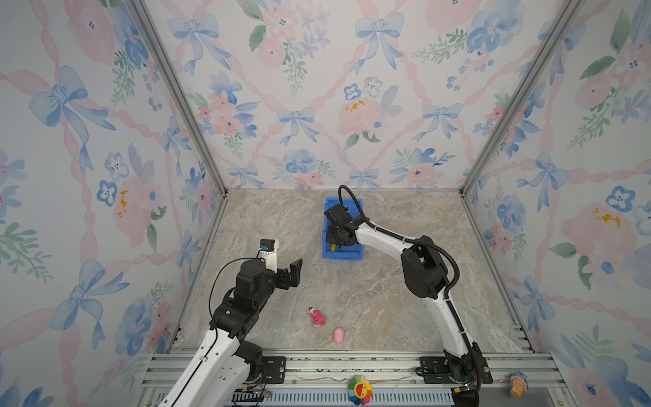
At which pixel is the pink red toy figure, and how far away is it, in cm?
(318, 320), 81.9 cm
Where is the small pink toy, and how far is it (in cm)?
(339, 334), 80.5 cm
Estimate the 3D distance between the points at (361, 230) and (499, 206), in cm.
67.2
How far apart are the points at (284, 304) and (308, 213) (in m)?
0.412
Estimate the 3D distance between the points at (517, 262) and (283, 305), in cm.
85.7
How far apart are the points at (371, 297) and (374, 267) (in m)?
0.123
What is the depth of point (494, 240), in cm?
105.3
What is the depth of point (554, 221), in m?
0.768
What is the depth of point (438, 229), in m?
1.084
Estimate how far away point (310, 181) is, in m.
1.224
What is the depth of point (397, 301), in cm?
89.1
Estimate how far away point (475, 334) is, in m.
0.821
